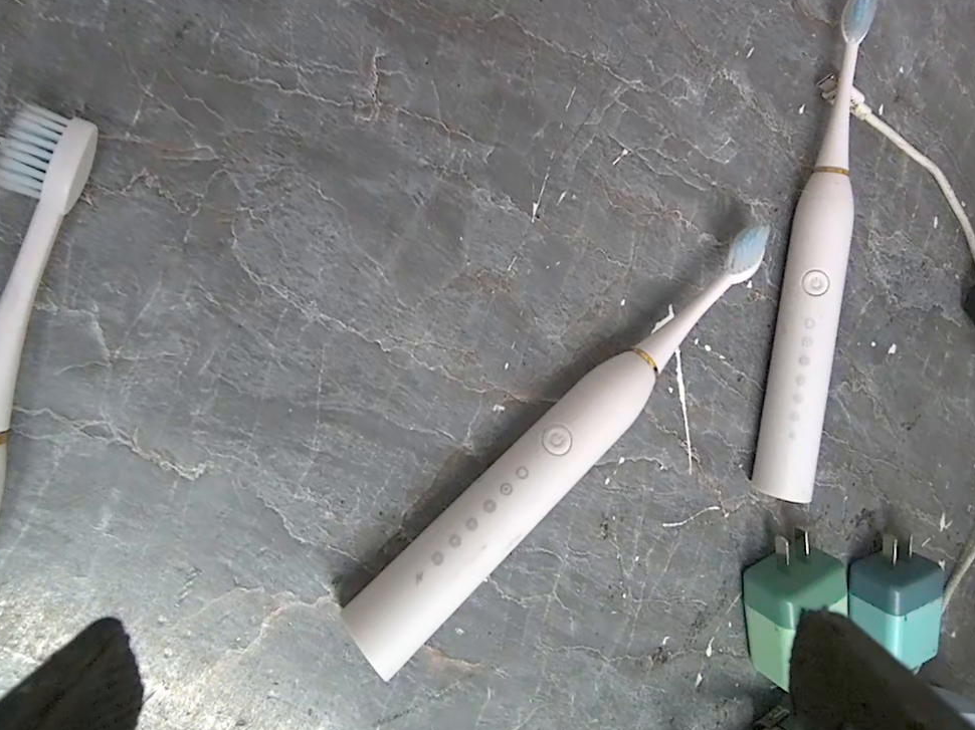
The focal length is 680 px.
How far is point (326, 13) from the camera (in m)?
0.209
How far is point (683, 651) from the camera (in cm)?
29.5
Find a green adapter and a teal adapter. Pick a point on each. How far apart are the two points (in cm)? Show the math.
Green adapter: pixel (789, 582), depth ≈ 29.6 cm
Teal adapter: pixel (897, 582), depth ≈ 32.7 cm
Gap across the image ≈ 6.8 cm
Depth gap = 32.7 − 29.6 = 3.1 cm
Distance = √(gap across the image² + depth gap²) = √(6.8² + 3.1²) = 7.5 cm
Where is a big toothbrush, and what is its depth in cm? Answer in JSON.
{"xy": [823, 219], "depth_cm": 29.3}
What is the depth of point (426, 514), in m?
0.235
